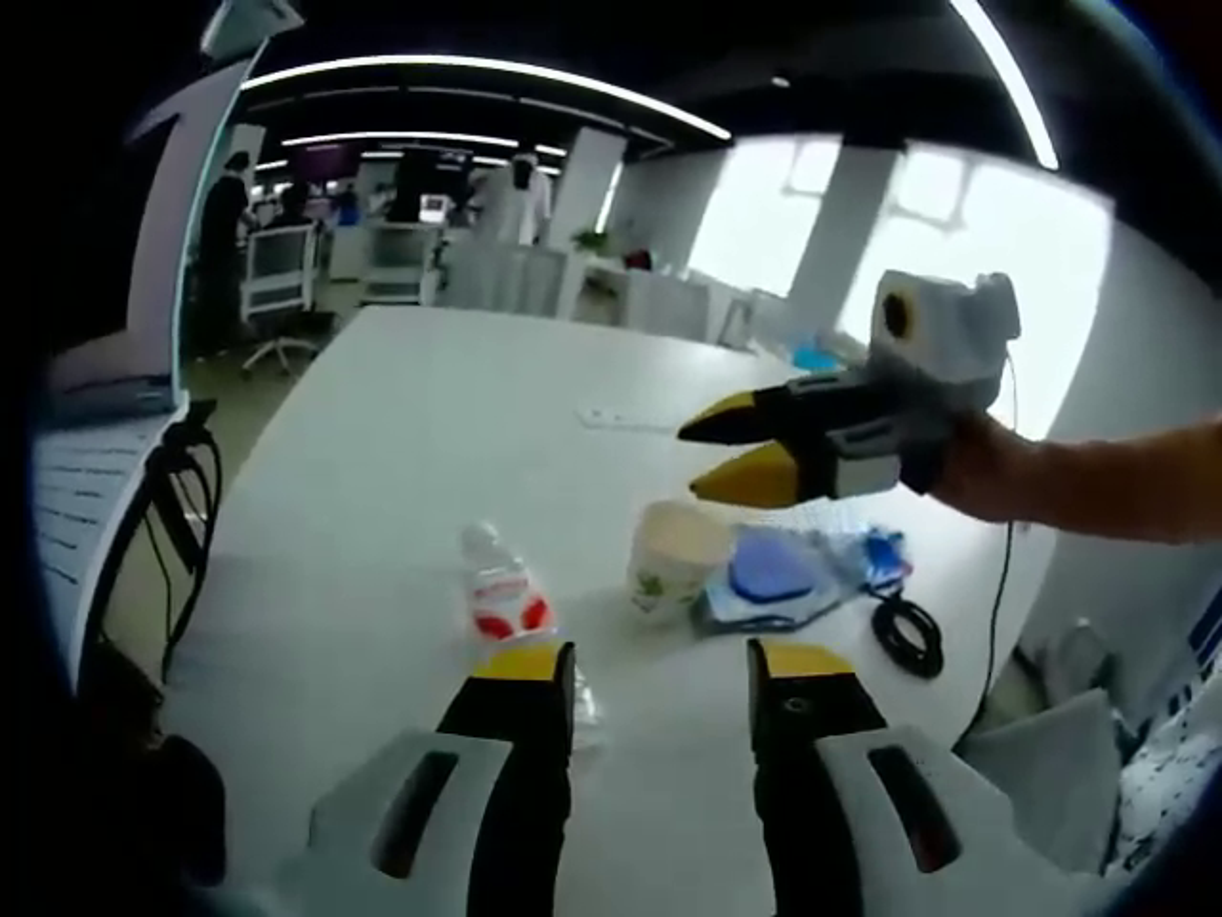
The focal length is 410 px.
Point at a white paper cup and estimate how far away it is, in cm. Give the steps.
Location: (680, 543)
Endpoints: (633, 541), (703, 584)
Apparent span = √((703 - 633)² + (584 - 541)²) = 82 px
Actual span ≈ 5.9 cm
Distance from the camera = focal length · actual span / apparent span = 410 · 5.9 / 82 = 29.5 cm
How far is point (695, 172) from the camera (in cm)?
394.9
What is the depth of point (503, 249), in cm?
128.8
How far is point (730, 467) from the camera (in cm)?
18.5
